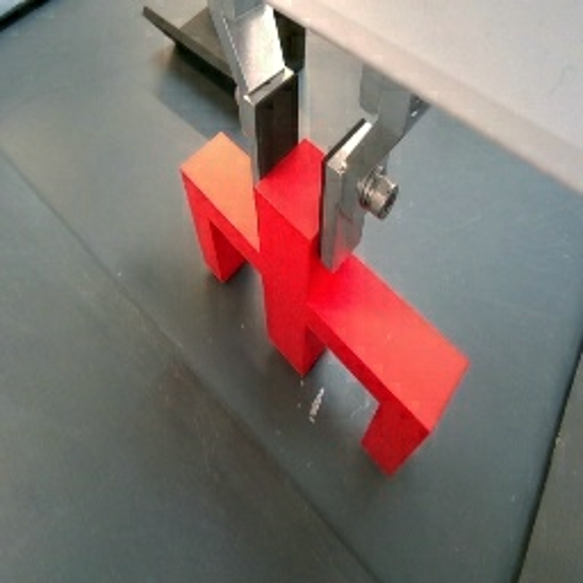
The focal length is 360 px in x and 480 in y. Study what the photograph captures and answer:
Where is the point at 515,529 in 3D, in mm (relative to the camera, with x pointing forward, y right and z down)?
(192, 126, 98)

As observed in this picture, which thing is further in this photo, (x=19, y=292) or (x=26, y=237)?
(x=26, y=237)

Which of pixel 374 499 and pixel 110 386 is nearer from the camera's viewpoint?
pixel 110 386

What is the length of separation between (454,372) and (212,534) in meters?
0.115

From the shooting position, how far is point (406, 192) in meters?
0.283

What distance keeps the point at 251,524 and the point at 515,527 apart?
146 mm

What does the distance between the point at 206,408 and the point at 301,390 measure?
59 millimetres

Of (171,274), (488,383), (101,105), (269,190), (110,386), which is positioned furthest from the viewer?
(101,105)

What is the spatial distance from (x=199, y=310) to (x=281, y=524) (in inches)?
4.65

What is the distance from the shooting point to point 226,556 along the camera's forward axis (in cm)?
14.6

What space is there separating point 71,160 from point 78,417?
0.668 feet

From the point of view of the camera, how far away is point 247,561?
15.0 cm

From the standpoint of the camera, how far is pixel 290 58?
1.102 ft

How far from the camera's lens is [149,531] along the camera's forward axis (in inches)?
5.50

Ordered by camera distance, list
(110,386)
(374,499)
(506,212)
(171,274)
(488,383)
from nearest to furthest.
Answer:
(110,386) → (374,499) → (488,383) → (171,274) → (506,212)

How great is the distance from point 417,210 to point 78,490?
0.254 meters

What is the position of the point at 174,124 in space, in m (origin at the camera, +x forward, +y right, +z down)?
(0.312, -0.098, -0.111)

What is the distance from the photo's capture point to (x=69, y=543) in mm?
133

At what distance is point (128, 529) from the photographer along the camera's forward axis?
13.9cm

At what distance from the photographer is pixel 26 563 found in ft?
0.413

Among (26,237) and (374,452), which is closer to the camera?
(374,452)

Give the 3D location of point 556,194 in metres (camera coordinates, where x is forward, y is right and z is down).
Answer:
(0.283, 0.219, -0.058)

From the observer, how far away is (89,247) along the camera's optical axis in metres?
0.263
